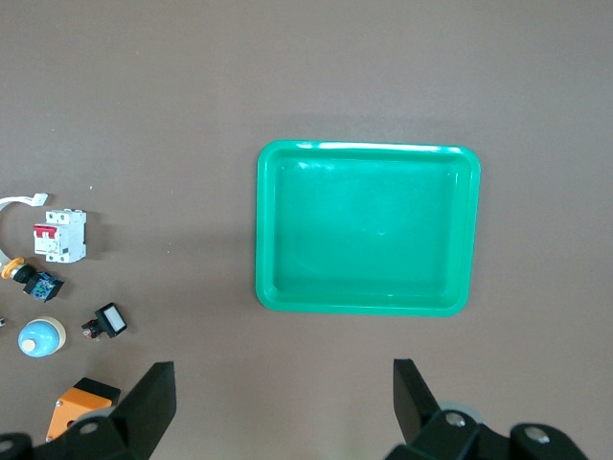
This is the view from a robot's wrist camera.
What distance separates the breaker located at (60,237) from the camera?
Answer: 54.1 centimetres
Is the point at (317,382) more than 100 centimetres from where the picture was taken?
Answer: no
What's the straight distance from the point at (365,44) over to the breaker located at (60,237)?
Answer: 53.3 centimetres
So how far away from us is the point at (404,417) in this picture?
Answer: 13.1 centimetres
